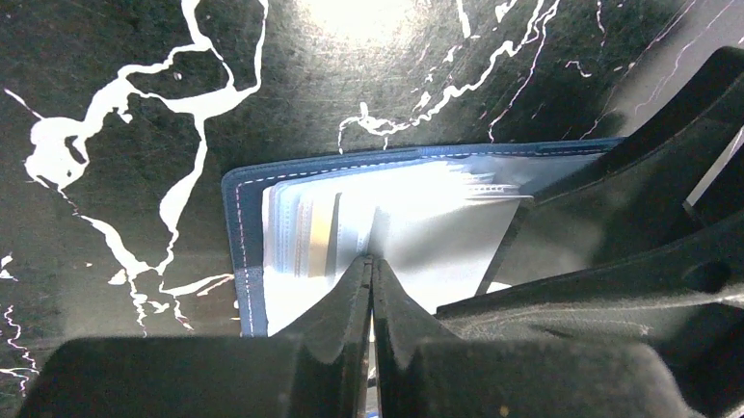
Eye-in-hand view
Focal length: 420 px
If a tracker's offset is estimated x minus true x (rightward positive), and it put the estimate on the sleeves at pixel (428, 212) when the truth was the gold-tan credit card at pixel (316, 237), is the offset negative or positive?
positive
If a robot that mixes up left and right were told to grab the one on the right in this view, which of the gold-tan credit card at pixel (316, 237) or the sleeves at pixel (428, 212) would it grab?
the gold-tan credit card
